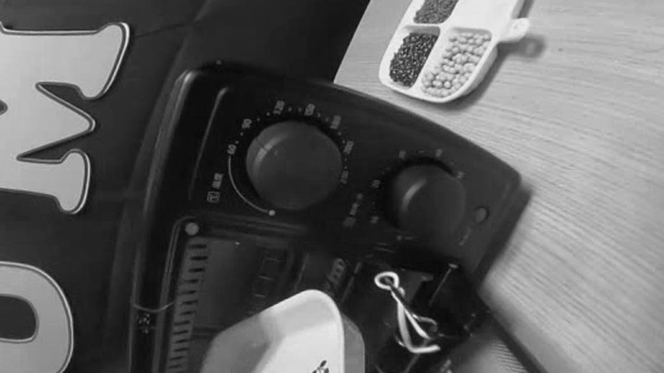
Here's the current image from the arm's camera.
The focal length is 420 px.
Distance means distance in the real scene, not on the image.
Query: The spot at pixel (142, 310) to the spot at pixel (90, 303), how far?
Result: 0.615 m.
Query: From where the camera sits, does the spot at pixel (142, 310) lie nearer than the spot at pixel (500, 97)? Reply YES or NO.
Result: YES.
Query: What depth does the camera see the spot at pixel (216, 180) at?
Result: 0.155 m.
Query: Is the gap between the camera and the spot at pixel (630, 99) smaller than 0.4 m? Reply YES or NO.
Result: YES.
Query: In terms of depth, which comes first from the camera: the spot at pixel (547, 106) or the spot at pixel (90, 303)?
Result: The spot at pixel (547, 106).
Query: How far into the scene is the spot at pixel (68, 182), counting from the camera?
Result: 0.601 m.
